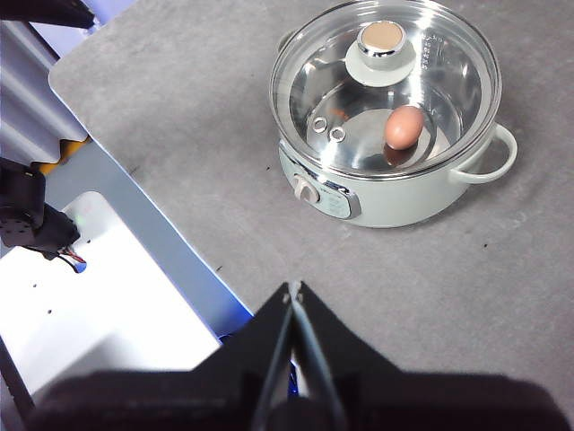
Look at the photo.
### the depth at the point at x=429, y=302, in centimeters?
I'd say 46.5 cm.

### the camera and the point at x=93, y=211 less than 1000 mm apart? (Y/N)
Y.

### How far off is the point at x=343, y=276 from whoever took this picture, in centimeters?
Maybe 49.6 cm.

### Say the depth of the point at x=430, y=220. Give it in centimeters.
Roughly 50.6 cm from the viewpoint.

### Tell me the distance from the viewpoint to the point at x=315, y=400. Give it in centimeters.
Roughly 9.1 cm.

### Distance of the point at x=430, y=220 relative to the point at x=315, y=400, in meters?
0.448 m or so.

